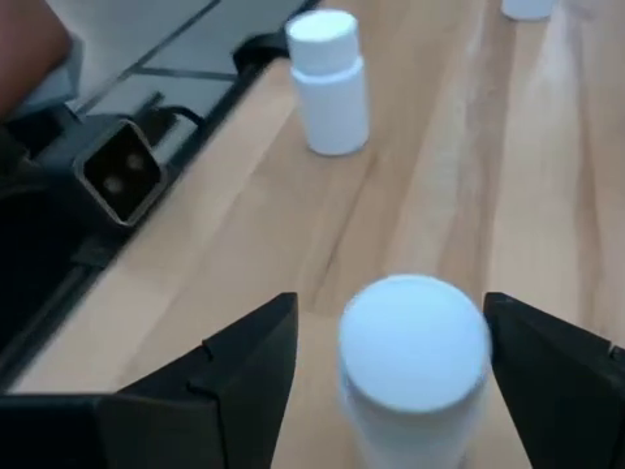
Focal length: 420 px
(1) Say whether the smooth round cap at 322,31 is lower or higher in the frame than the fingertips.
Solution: higher
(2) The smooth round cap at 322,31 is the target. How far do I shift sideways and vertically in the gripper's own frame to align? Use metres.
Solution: 0.024 m left; 0.077 m up
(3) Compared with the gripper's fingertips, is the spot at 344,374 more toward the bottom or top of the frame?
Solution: bottom
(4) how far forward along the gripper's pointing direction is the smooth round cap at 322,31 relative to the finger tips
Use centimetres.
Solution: 13.4 cm
